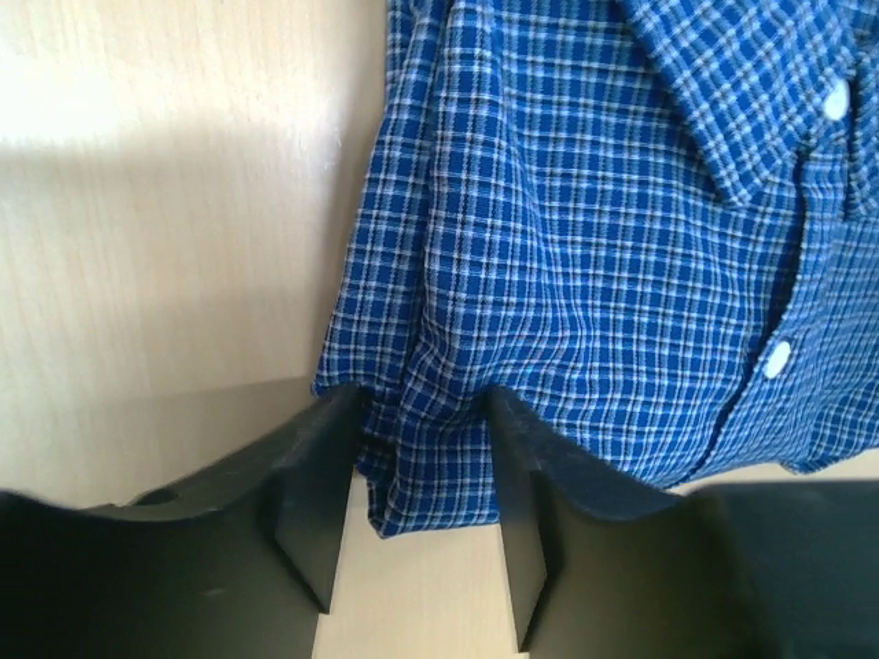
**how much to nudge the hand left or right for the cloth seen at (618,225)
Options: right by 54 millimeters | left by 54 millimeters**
right by 54 millimeters

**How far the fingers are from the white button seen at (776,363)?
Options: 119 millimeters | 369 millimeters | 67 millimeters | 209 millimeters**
119 millimeters

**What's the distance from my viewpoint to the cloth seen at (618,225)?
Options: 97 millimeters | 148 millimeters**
148 millimeters

